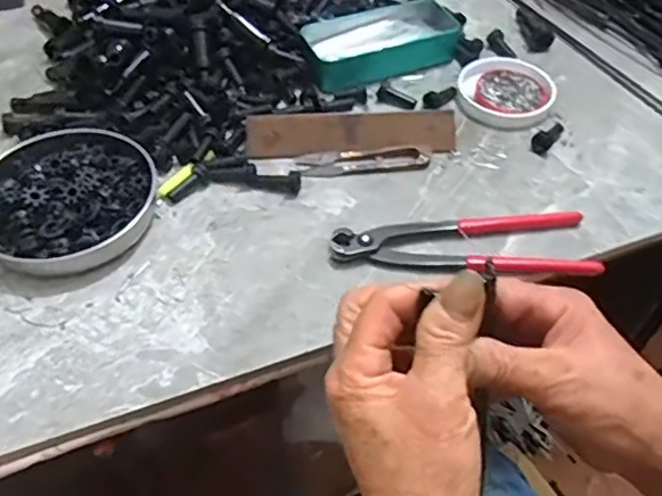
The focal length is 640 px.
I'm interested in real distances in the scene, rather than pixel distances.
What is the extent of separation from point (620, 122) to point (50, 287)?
1.718ft

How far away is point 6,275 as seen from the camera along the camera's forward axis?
1.582 feet

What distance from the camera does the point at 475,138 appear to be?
58.9 cm

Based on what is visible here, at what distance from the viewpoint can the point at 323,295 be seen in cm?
47.2

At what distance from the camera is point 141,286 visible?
477mm

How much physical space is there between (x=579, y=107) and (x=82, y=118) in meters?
0.468

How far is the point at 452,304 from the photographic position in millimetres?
278

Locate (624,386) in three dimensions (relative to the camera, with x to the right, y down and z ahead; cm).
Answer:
(13.3, 6.3, 29.2)

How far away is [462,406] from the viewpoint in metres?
0.263

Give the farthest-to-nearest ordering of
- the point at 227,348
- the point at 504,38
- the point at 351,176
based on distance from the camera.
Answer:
the point at 504,38 → the point at 351,176 → the point at 227,348

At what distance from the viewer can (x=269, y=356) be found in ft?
1.432

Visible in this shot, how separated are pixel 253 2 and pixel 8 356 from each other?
41.1cm

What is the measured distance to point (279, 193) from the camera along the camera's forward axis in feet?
1.757

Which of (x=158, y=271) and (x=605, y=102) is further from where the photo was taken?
(x=605, y=102)

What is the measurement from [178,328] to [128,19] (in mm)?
349

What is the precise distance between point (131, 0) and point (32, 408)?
450 millimetres

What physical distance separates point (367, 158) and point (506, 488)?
1.115 feet

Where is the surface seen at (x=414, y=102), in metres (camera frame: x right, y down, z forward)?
(0.079, -0.138, 0.613)

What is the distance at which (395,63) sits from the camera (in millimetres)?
646

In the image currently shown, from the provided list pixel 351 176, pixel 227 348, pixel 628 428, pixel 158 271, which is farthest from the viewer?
pixel 351 176

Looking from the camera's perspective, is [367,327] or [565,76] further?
[565,76]

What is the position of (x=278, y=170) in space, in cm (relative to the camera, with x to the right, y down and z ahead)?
(-4.5, -6.7, 55.2)

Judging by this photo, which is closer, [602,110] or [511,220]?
[511,220]
